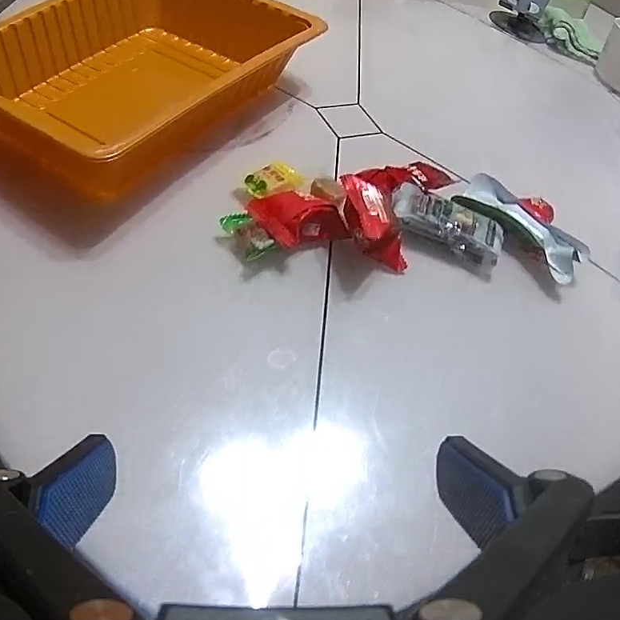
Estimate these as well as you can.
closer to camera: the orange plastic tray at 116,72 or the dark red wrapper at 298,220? dark red wrapper
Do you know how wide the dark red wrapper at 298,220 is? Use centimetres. 3.7
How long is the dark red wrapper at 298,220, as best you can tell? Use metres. 0.054
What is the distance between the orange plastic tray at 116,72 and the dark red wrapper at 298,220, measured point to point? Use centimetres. 25.7
